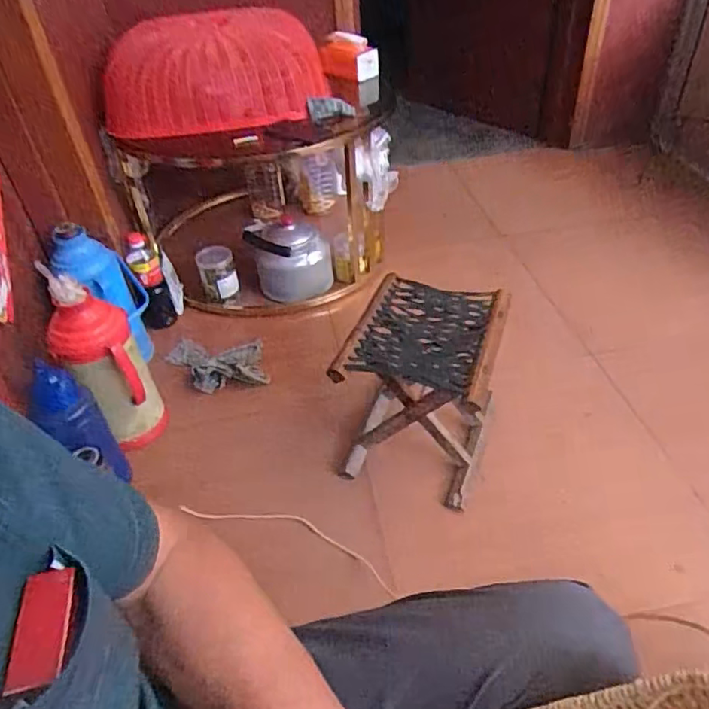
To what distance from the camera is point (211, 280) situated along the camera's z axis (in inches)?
58.95

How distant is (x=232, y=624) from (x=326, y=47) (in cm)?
157.2

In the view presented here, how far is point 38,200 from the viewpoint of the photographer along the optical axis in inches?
47.67

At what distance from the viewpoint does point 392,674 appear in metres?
0.45

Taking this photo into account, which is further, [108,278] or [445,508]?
[108,278]

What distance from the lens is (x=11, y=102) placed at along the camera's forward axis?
1120 mm

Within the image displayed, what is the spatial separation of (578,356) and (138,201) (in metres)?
1.19

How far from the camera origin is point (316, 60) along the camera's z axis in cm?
132.0

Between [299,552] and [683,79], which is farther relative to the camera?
[683,79]

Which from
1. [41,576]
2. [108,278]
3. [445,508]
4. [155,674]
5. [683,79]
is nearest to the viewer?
[41,576]

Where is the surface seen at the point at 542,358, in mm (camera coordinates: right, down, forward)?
(456, 10, 1391)

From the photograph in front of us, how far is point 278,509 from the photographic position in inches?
43.19

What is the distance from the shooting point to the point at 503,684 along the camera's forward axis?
0.44 meters

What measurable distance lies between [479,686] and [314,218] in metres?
1.67

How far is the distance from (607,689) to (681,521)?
700 millimetres

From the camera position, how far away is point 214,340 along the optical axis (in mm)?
1509

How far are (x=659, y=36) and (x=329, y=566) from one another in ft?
7.04

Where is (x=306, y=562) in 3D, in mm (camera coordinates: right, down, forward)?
(-87, 378, 1040)

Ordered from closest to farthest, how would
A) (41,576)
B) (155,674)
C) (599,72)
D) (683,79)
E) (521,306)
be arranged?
(41,576)
(155,674)
(521,306)
(683,79)
(599,72)

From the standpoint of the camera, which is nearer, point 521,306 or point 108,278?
point 108,278

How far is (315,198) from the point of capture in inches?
74.99

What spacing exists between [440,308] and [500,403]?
31.8 centimetres

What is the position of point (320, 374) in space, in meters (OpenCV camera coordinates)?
(-0.084, 0.049, 1.408)
